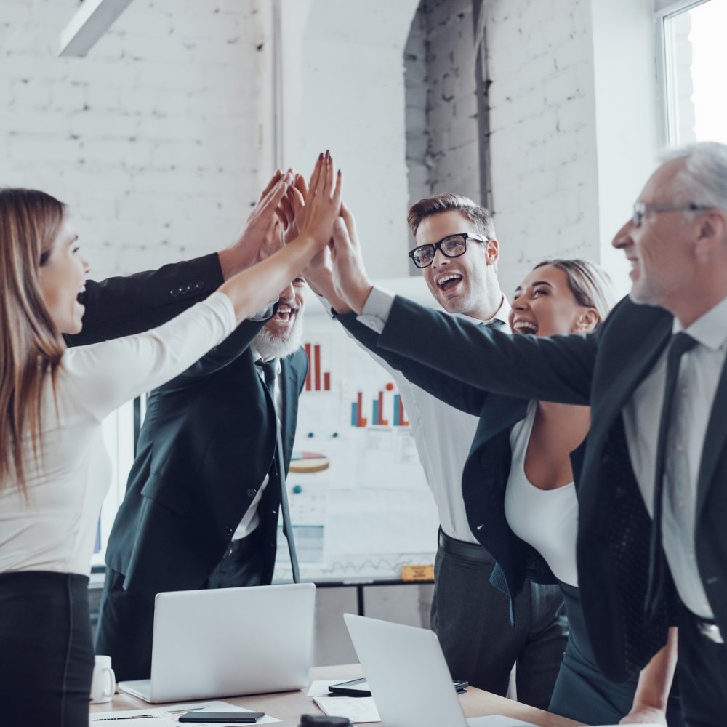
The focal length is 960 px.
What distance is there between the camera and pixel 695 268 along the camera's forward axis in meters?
1.38

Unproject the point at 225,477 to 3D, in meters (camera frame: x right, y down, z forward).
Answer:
(-0.35, 0.29, 2.45)

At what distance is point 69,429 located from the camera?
55.0 inches

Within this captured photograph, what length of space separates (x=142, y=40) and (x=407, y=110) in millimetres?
1115

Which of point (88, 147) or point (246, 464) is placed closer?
point (246, 464)

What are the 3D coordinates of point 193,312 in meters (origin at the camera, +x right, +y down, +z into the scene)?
(-0.28, -0.08, 1.60)

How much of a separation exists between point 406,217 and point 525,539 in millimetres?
2116

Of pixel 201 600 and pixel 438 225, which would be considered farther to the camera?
pixel 438 225

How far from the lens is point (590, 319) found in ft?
7.02

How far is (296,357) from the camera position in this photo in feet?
9.58

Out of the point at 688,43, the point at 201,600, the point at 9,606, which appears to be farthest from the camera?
the point at 688,43

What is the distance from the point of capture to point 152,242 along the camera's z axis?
3723 mm

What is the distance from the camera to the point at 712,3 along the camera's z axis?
3.07 metres

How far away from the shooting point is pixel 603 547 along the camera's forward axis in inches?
58.8

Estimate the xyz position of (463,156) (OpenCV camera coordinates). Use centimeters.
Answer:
(40, -83, 386)

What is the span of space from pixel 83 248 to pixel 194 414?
4.60 ft

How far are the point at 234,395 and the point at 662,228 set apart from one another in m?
1.41

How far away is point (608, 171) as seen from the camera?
3.11 meters

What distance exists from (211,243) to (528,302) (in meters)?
1.93

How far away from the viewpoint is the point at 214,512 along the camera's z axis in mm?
2428

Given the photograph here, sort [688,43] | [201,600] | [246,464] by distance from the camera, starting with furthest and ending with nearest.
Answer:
[688,43], [246,464], [201,600]

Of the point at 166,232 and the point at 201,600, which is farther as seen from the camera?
the point at 166,232

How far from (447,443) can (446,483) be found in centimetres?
10
